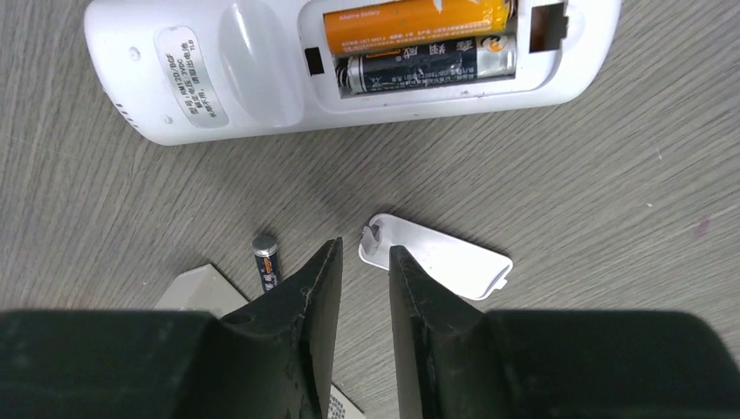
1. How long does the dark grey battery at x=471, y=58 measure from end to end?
Probably 45 mm.
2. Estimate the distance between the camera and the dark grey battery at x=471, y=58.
About 93 mm.
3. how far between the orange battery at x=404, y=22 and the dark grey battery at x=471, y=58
Roughly 19 mm in a straight line.
